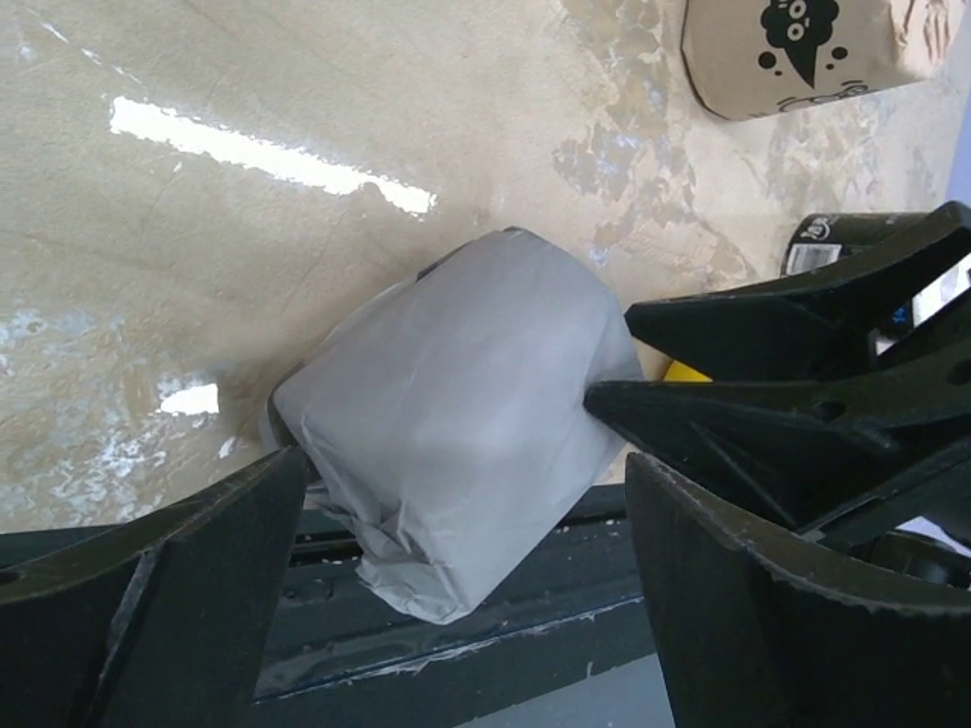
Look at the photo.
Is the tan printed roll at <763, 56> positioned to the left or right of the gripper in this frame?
I'd say right.
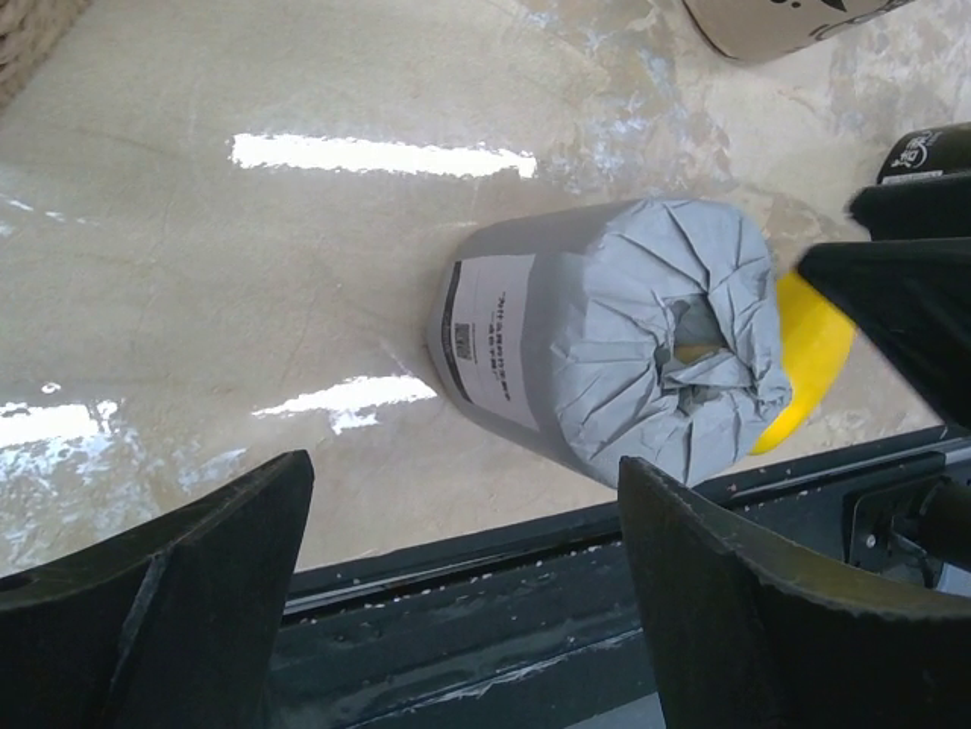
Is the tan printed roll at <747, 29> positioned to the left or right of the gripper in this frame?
I'd say right.
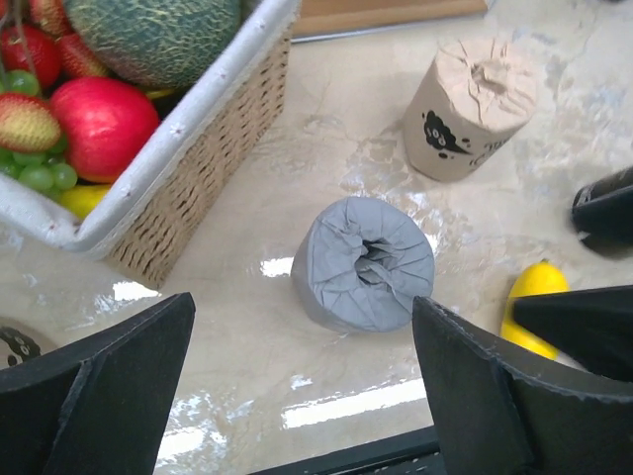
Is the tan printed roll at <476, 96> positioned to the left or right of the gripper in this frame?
I'd say right.
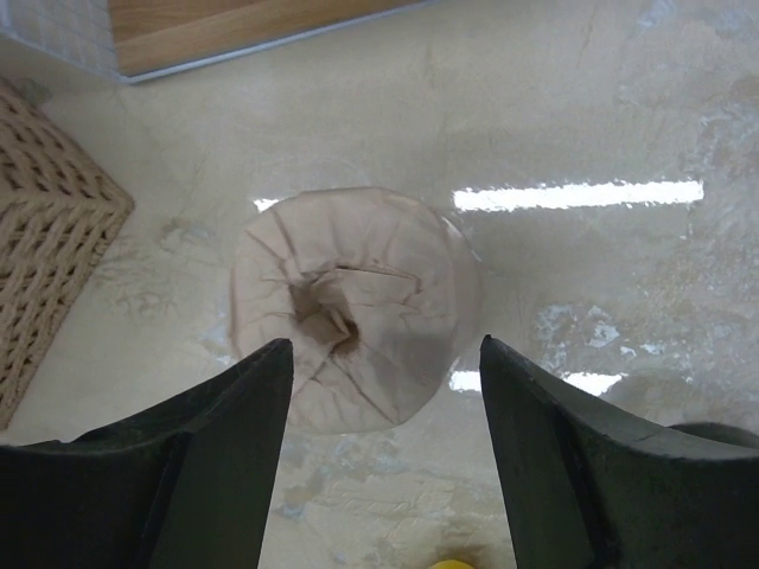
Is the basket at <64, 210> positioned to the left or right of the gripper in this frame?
I'd say left.
